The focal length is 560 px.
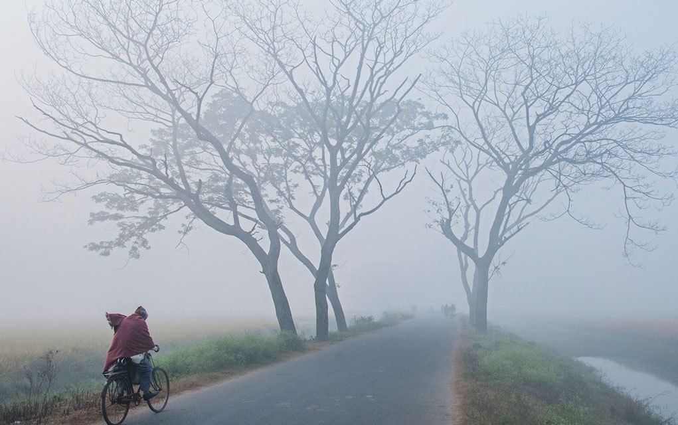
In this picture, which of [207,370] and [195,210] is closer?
[207,370]

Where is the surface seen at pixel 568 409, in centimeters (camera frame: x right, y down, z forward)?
(376, 323, 910)

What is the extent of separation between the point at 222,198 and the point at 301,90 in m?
5.98

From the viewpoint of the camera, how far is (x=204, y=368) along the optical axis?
13.1 m

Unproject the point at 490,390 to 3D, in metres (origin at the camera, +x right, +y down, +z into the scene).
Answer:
(3.09, 3.63, 11.33)

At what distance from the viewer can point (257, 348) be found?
15562 mm

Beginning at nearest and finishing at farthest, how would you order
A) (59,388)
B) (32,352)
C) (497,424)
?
(497,424), (59,388), (32,352)

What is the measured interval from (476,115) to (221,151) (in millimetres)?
14012

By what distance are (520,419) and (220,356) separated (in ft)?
27.1

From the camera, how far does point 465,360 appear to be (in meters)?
15.7

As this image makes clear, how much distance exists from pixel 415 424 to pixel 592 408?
16.4 ft

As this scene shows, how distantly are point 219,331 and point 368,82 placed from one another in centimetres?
1618

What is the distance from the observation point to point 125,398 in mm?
7996

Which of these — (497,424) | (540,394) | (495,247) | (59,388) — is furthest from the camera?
(495,247)

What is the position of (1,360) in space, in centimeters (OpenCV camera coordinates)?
(-939, 411, 1545)

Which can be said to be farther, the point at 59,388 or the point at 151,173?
the point at 151,173

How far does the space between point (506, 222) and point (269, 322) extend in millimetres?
21832

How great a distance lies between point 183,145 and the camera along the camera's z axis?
25062mm

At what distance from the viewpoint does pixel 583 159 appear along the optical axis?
80.2 feet

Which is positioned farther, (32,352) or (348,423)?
(32,352)

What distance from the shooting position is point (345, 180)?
941 inches

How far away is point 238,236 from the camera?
70.0 feet

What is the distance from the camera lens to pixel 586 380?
49.3 feet
